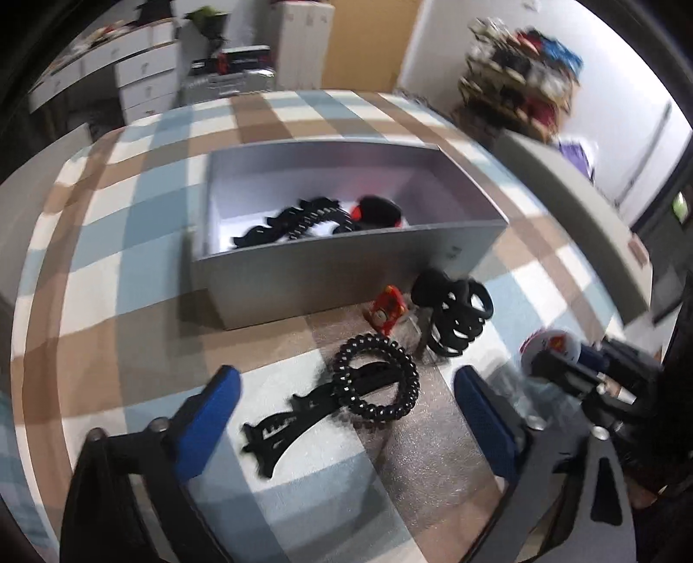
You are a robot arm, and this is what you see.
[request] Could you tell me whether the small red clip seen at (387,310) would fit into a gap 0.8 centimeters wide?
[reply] no
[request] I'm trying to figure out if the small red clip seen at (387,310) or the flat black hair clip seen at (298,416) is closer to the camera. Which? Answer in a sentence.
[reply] Of the small red clip seen at (387,310) and the flat black hair clip seen at (298,416), nearest the camera position is the flat black hair clip.
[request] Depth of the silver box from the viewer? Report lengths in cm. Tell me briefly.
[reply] The depth of the silver box is 13.2 centimeters.
